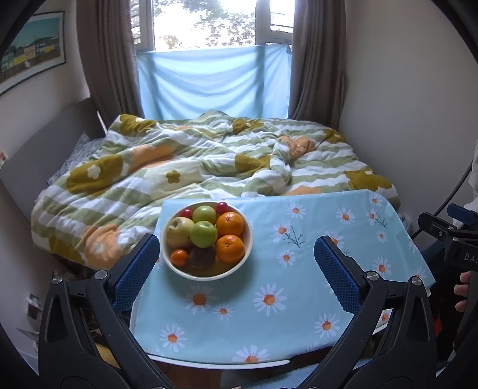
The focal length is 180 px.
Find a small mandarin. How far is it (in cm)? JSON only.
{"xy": [179, 257], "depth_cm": 32.5}
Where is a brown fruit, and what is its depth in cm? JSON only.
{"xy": [201, 257], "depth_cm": 32.8}
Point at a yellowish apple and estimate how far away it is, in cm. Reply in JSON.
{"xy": [179, 232], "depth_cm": 34.4}
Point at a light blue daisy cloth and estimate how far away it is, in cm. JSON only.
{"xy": [283, 284], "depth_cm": 31.9}
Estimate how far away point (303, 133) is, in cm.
116.7
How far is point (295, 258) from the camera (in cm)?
36.3
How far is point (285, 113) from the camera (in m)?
1.603
